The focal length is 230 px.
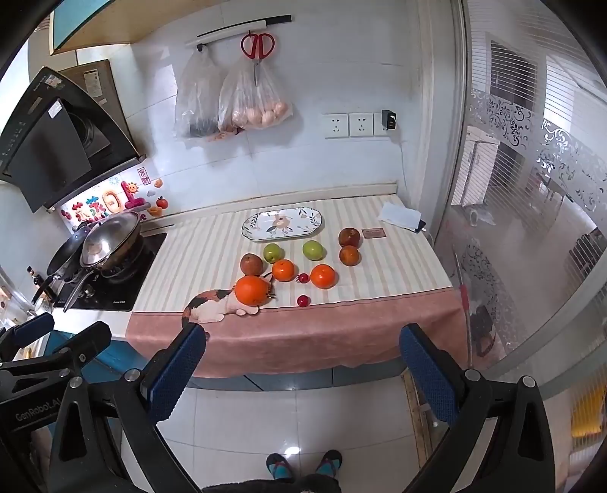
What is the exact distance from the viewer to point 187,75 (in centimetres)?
45.8

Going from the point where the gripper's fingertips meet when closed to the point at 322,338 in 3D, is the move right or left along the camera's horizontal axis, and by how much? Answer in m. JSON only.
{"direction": "right", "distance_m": 0.048}

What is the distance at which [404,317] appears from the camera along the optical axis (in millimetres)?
518

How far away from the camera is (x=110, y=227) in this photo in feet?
2.177

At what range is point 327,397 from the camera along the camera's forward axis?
1.056m

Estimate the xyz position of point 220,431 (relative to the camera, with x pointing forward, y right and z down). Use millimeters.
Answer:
(953, -442, 935)

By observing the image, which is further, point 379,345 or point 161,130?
point 161,130

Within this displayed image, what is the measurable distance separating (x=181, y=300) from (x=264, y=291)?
0.281 m

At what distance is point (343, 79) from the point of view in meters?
0.578

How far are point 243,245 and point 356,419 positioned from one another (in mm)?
989

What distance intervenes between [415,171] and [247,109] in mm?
608

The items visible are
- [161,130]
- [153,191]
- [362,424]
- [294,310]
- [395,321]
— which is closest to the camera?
[395,321]

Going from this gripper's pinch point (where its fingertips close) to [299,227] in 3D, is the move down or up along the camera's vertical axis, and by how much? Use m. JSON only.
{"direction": "up", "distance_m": 0.140}

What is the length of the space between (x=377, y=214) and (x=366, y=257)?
224mm

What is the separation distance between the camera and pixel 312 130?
0.716 metres

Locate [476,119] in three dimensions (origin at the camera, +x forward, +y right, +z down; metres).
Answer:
(0.452, 0.514, -0.409)

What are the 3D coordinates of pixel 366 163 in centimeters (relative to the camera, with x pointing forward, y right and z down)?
(81.2, 24.2, -35.7)

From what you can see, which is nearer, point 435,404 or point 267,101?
point 435,404

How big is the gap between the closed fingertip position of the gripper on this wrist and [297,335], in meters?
0.424

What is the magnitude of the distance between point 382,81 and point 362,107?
0.409ft

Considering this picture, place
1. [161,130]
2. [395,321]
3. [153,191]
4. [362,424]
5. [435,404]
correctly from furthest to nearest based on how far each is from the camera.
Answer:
[362,424] → [153,191] → [161,130] → [395,321] → [435,404]

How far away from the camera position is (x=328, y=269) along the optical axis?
59.7 centimetres

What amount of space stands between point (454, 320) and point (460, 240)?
0.307 metres

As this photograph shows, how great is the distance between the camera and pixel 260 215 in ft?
2.779

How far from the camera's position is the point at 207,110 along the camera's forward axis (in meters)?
0.540

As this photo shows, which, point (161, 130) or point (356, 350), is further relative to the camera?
point (161, 130)

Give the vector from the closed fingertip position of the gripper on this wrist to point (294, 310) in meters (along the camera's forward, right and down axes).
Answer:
(0.443, -0.020, 0.094)
